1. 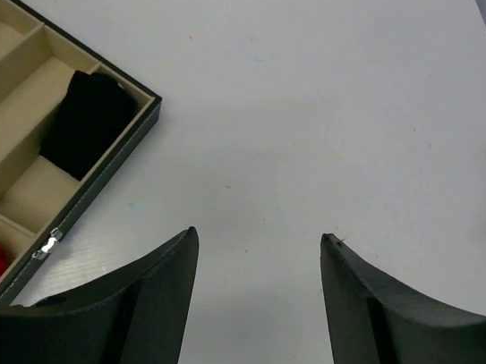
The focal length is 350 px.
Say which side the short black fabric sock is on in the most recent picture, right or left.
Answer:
left
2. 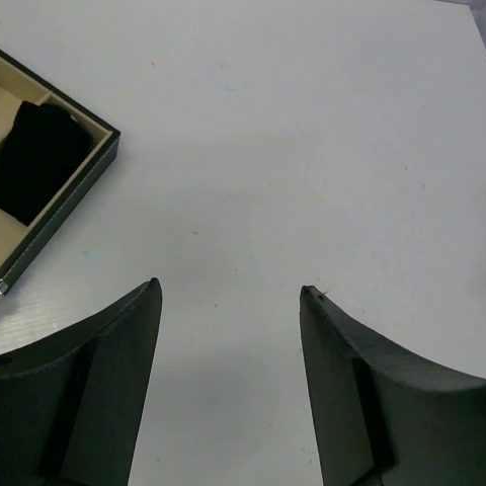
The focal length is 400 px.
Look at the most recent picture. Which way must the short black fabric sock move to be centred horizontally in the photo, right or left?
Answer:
right
